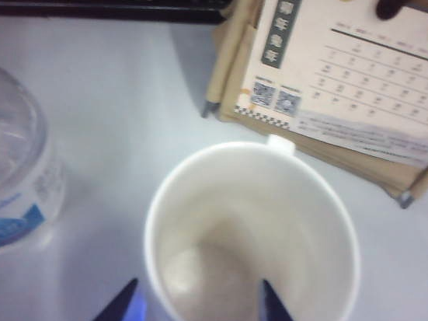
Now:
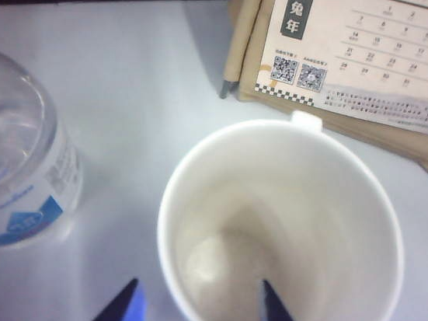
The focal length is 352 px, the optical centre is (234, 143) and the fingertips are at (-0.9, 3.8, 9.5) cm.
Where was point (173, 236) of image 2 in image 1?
[158, 247]
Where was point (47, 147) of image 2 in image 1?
[36, 157]
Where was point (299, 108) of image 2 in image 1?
[275, 131]
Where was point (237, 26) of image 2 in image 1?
[220, 51]
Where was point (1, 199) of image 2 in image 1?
out of view
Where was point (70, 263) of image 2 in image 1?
[50, 270]
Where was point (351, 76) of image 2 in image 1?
[323, 104]
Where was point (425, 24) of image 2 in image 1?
[389, 62]
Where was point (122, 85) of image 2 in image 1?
[107, 100]
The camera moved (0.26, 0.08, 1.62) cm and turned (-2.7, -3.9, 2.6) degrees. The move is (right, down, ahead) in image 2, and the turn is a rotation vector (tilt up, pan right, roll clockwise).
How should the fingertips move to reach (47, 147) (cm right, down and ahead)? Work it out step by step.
Match in image 1: (36, 157)
Lens distortion: small
Corrected for the turn = (36, 157) rotated by (2.7, 3.9, -2.6) degrees = (67, 148)
Shift in x = 67 - 47 = 20 px
Pixels from centre = 67 - 234 = -167 px
Depth = (focal length * move right - pixels from centre * move ahead) / shift = (352 * 0.26 - (-167) * 1.62) / 20 = (91.52 - (-270.54)) / 20 = 362.06 / 20 = 18.1 cm
Right of the camera = (x - centre x) * depth / focal length = (47 - 234) * 18.1 / 352 = -9.6 cm
Down from the camera = (y - centre y) * depth / focal length = (147 - 143) * 18.1 / 352 = 0.2 cm
Offset = (right, down, depth) - fingertips = (-9.6, 0.2, 18.1) - (-0.9, 3.8, 9.5) = (-8.7, -3.6, 8.6) cm
Would the fingertips close on that exact spot? no
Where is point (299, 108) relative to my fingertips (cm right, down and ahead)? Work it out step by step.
Match in image 1: (275, 131)
Lens distortion: small
Corrected for the turn = (275, 131) rotated by (2.7, 3.9, -2.6) degrees = (299, 112)
Shift in y = 112 - 108 = 4 px, too small to triangulate
Estimated depth ≈ 28.2 cm
Right of the camera = (x - centre x) * depth / focal length = (299 - 234) * 28.2 / 352 = 5.2 cm
Down from the camera = (y - centre y) * depth / focal length = (108 - 143) * 28.2 / 352 = -2.8 cm
Offset = (right, down, depth) - fingertips = (5.2, -2.8, 28.2) - (-0.9, 3.8, 9.5) = (6.1, -6.6, 18.7) cm
Would the fingertips close on that exact spot? no
